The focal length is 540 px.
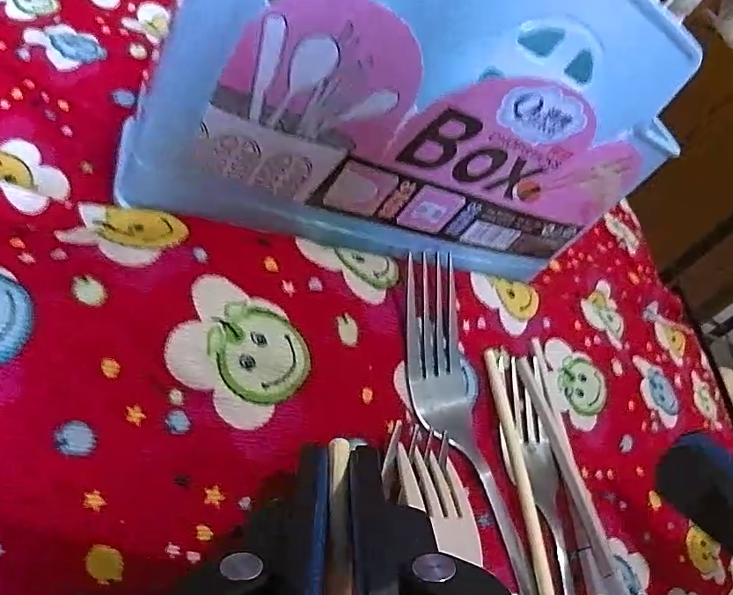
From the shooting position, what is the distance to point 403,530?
3.56 inches

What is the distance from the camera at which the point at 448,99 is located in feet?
0.458

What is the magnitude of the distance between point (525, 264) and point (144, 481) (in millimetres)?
178

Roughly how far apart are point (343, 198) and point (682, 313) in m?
0.316

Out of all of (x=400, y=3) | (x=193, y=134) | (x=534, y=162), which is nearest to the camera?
(x=400, y=3)

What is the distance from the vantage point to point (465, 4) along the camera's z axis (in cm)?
11.8

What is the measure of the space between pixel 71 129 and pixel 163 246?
0.248ft

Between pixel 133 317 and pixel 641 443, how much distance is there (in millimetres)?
221

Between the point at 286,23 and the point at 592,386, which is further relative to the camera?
the point at 592,386

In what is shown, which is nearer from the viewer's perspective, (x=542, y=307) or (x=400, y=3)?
(x=400, y=3)

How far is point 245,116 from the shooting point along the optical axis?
138 millimetres

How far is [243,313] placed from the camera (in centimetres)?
14.3

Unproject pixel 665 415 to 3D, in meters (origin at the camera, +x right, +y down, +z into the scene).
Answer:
(0.154, 0.059, 0.245)

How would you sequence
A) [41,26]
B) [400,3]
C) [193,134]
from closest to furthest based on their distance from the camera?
[400,3], [193,134], [41,26]

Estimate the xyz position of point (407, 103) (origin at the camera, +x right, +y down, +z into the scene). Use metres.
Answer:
(0.011, -0.053, 0.141)

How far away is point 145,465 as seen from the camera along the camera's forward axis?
11.7 cm

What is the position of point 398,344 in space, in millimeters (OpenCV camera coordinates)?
(10, 15, 174)

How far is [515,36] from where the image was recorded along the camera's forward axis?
0.417 feet

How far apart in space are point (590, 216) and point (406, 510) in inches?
6.39

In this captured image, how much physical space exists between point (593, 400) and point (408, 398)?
9.9cm

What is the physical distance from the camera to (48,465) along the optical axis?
0.338 ft

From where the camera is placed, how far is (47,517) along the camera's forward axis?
3.82 inches

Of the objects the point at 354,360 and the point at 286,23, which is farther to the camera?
the point at 354,360
